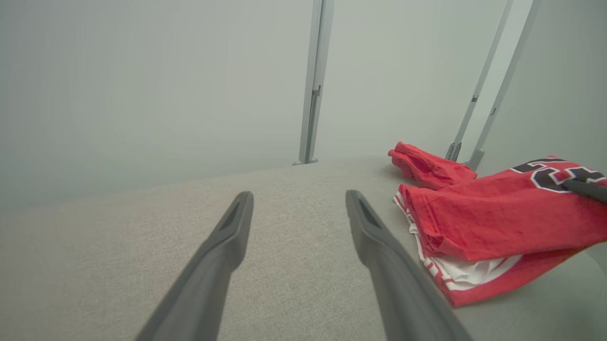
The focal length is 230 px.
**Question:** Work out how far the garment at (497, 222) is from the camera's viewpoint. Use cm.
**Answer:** 25.3cm.

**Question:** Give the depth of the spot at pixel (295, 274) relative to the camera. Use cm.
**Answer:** 23.4cm.

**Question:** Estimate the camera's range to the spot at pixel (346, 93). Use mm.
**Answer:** 812mm.

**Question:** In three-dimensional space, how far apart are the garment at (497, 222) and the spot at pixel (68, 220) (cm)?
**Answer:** 51.2cm.

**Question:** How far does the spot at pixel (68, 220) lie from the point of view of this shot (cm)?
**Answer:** 27.7cm.

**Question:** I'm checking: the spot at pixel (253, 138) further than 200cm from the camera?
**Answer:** Nope.

